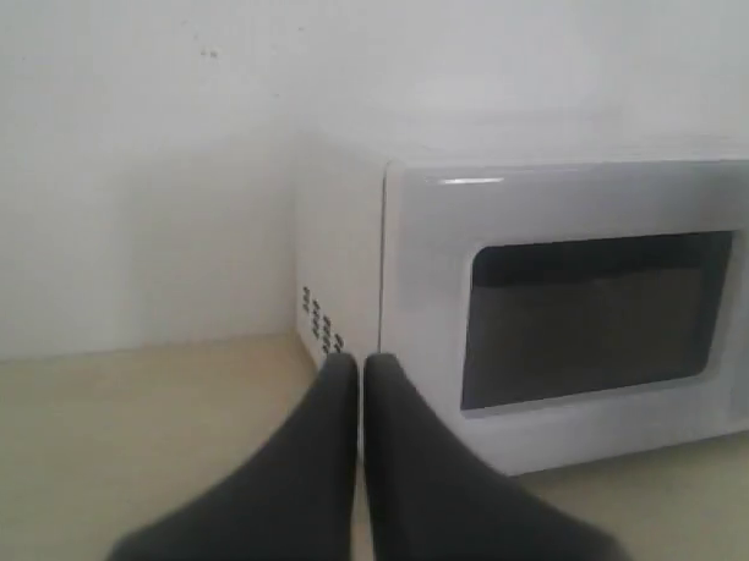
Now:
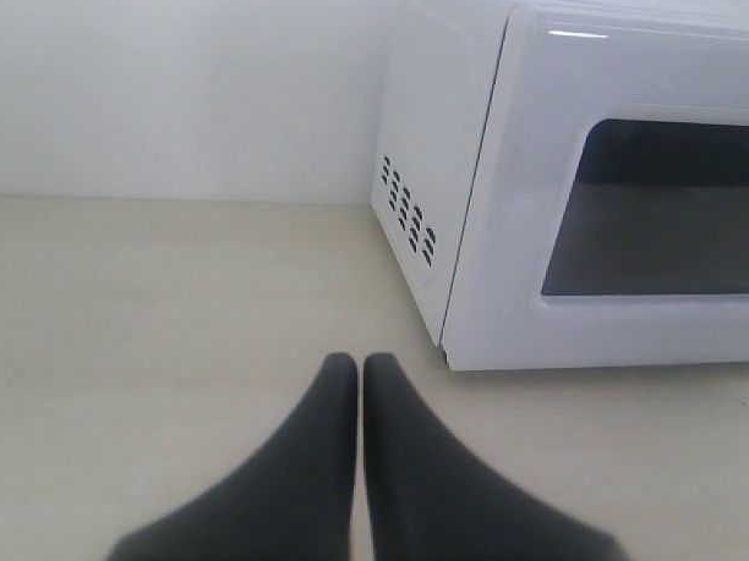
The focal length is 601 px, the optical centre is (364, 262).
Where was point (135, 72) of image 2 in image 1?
[49, 237]
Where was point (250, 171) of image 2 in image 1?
[173, 315]
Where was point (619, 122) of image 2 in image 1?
[498, 249]
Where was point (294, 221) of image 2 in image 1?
[222, 359]
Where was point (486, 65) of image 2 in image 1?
[376, 211]
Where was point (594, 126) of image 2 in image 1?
[476, 254]
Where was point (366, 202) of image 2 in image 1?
[291, 329]
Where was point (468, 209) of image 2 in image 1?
[380, 339]
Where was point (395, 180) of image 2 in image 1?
[316, 309]
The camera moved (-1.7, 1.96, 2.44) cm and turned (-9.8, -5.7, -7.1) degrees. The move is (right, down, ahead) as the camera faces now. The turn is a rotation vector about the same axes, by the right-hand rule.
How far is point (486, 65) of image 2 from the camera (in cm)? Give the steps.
In image 1: (376, 211)
Lens distortion: small
Corrected for the turn = (376, 211) rotated by (9.8, 5.7, 7.1) degrees = (450, 110)
Shift in y = 110 - 65 = 45 px
Pixels from centre = 110 - 262 = -152 px
Depth = (focal length * move down - pixels from centre * move ahead) / shift = (601 * 1.96 - (-152) * 2.44) / 45 = (1177.96 - (-370.88)) / 45 = 1548.84 / 45 = 34.4 cm
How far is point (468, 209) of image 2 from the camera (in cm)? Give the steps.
In image 1: (380, 339)
Lens distortion: small
Corrected for the turn = (380, 339) rotated by (9.8, 5.7, 7.1) degrees = (437, 241)
Shift in y = 241 - 209 = 32 px
Pixels from centre = 241 - 262 = -21 px
Depth = (focal length * move down - pixels from centre * move ahead) / shift = (601 * 1.96 - (-21) * 2.44) / 32 = (1177.96 - (-51.24)) / 32 = 1229.2 / 32 = 38.4 cm
